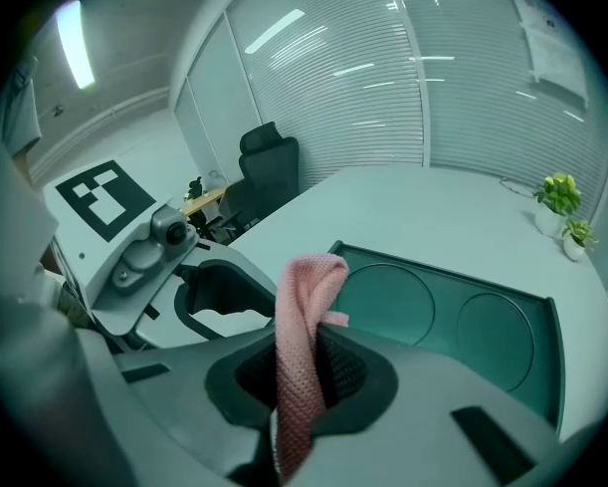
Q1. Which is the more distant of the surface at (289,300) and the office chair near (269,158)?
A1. The office chair near (269,158)

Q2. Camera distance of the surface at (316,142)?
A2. About 83.0 centimeters

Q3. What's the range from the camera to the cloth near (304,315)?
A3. About 9.2 centimeters

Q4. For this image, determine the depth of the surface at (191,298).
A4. About 11.6 centimeters

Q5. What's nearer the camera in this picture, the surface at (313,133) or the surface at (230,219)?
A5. The surface at (313,133)

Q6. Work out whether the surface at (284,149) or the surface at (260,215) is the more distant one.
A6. The surface at (260,215)

